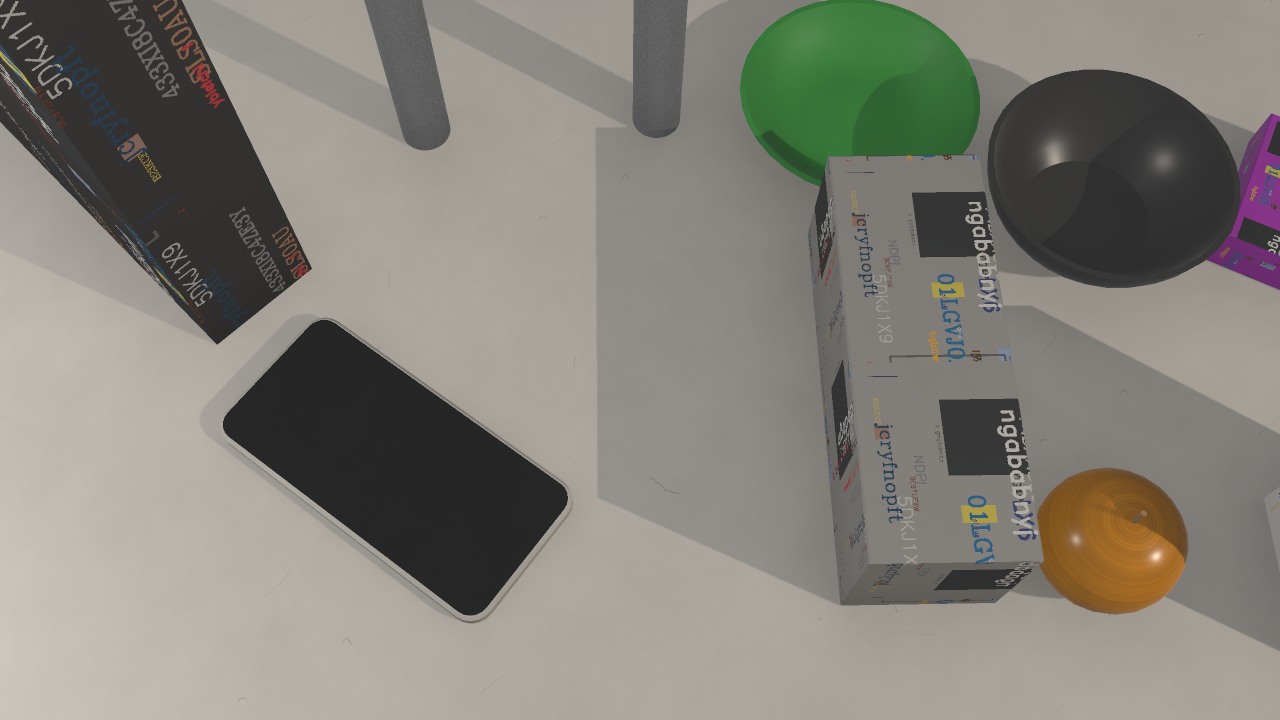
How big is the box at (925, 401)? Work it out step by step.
Actual span ≈ 20.0 cm
Edges: (904, 155), (943, 603)
Apparent span = √((943 − 904)² + (603 − 155)²) = 450 px
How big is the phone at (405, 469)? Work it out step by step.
Actual span ≈ 15.8 cm
Edges: (269, 366), (529, 564)
Apparent span = √((529 − 269)² + (564 − 366)²) = 327 px
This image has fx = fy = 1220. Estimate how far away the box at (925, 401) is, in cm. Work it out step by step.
Depth = focal length × actual span / apparent span = 1220 × 20.0 / 450 = 54.2 cm
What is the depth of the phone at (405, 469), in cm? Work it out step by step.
Depth = focal length × actual span / apparent span = 1220 × 15.8 / 327 = 58.9 cm
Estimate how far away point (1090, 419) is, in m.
0.580
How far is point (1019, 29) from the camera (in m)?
0.676
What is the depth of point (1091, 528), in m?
0.502
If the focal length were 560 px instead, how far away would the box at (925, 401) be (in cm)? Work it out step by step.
Depth = focal length × actual span / apparent span = 560 × 20.0 / 450 = 24.9 cm
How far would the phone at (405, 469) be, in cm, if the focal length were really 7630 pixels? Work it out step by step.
Depth = focal length × actual span / apparent span = 7630 × 15.8 / 327 = 368.7 cm
